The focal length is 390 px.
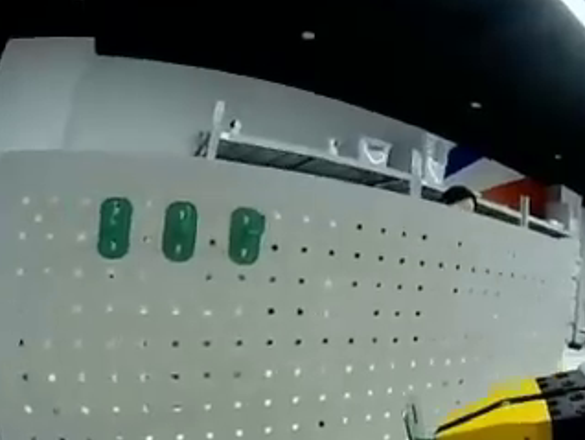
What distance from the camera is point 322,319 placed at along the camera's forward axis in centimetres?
32.7

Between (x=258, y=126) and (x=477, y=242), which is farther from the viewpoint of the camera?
(x=258, y=126)

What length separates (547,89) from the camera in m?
2.723

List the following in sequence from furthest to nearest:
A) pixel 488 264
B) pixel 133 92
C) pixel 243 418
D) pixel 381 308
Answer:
pixel 133 92 > pixel 488 264 > pixel 381 308 > pixel 243 418

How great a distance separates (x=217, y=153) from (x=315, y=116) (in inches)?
42.20

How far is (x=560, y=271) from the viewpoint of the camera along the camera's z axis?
47.5cm

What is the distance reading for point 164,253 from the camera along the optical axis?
28.6cm

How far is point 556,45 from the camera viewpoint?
219.3 cm

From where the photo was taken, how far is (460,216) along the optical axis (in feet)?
1.304

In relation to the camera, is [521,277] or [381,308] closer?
[381,308]

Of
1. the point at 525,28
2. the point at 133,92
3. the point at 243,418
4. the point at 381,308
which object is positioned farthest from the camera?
the point at 133,92

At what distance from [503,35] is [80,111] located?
3.021 metres

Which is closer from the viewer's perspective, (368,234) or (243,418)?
(243,418)

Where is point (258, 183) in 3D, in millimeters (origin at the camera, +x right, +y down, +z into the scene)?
(-28, -30, 317)

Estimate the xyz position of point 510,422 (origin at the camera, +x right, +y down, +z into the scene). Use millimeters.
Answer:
(71, 66, 102)

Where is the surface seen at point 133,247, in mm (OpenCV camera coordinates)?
(-120, 15, 277)

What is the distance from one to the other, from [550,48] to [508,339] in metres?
2.836

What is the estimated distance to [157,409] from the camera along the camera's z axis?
268mm

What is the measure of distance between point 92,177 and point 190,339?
0.481 ft

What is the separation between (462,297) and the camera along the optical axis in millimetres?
390

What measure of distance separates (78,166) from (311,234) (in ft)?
0.663

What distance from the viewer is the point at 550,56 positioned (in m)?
2.321

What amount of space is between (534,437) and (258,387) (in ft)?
0.797
